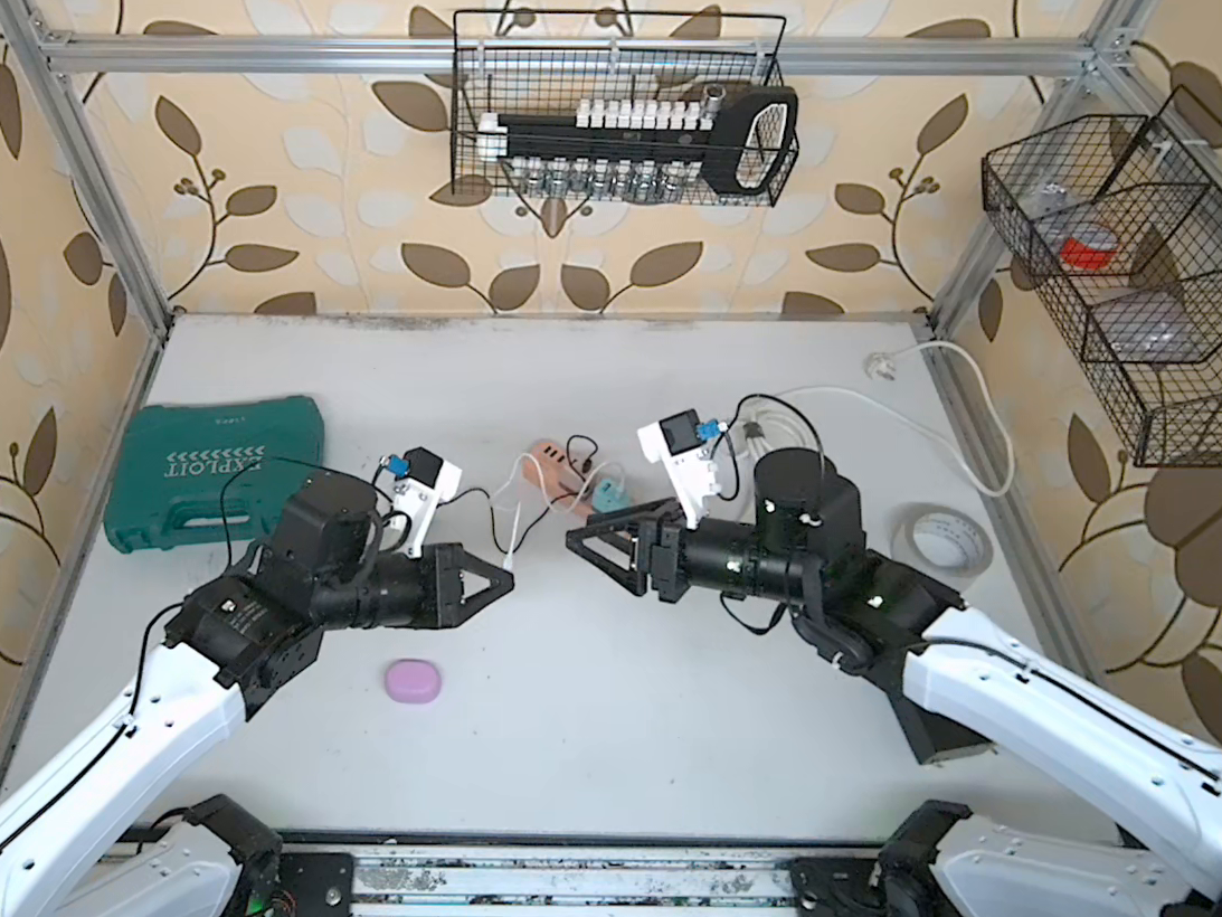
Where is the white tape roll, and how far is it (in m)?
(936, 538), 0.978 m
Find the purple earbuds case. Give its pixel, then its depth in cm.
(411, 682), 87.2 cm
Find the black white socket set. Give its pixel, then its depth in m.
(736, 139), 0.839 m
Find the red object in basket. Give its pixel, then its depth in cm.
(1078, 253), 81.7 cm
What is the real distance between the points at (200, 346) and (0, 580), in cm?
45.2
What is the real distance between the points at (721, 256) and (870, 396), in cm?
28.0
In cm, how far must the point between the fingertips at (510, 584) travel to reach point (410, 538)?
11.2
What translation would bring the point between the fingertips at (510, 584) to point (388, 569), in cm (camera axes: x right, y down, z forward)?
-9.6, -3.0, -8.5
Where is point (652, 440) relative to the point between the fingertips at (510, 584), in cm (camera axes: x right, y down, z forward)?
11.4, -13.0, -5.9
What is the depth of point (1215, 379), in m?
0.750
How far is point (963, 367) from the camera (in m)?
1.200
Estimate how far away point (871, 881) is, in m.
0.748
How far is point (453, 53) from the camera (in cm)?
91.2
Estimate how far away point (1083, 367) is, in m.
0.763
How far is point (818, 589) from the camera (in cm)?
58.3
